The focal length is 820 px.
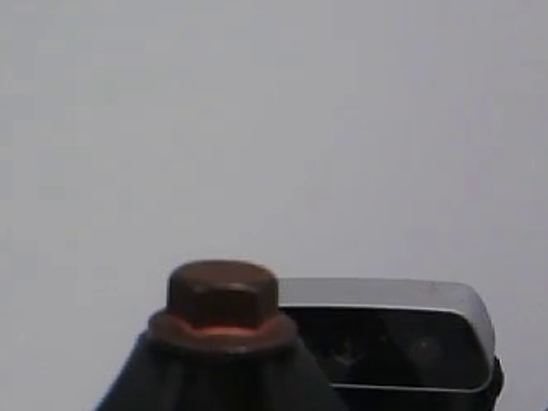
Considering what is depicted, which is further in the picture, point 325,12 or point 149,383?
point 325,12

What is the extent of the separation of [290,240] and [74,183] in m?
0.17

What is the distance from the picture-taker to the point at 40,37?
0.60 meters

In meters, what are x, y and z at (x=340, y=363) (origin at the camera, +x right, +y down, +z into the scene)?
(0.018, 0.044, 0.237)

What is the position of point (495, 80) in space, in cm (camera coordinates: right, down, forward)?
(16.0, -9.2, 61.5)

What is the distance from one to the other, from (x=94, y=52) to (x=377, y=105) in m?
0.22

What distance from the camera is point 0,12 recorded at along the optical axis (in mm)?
595

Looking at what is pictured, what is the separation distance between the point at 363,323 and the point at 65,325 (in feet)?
1.55

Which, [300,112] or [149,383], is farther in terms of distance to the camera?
[300,112]

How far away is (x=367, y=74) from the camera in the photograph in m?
0.61

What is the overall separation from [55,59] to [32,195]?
0.359ft

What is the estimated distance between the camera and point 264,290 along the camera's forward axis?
4.22 inches

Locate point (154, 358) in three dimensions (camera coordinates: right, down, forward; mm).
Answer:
(-15, 19, 104)

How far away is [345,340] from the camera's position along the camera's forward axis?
0.771 feet

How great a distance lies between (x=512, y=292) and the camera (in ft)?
2.15

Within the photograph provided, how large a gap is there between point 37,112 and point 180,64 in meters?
0.12

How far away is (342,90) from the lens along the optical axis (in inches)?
24.22

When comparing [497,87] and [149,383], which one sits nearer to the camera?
[149,383]

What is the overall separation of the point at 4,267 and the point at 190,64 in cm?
22.3

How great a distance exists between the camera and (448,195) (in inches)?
25.06

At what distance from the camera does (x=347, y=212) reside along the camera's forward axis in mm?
639
